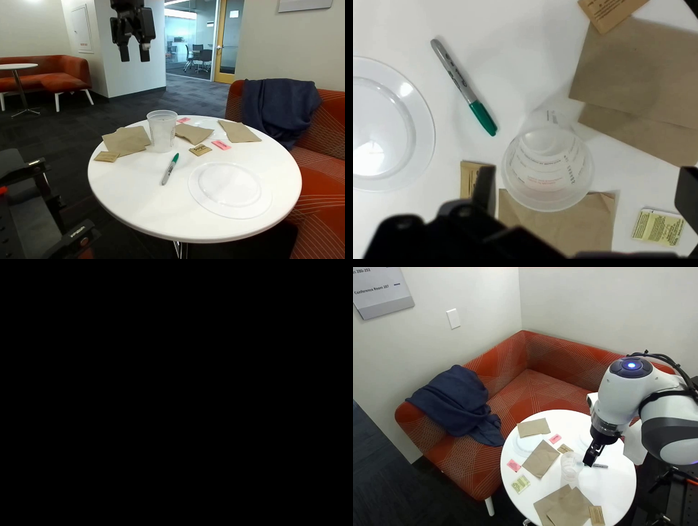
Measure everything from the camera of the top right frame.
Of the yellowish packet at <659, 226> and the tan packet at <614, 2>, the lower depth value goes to the tan packet.
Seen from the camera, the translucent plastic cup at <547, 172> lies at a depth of 404 mm.
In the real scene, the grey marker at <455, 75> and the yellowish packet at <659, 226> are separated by 343 mm, point to point.
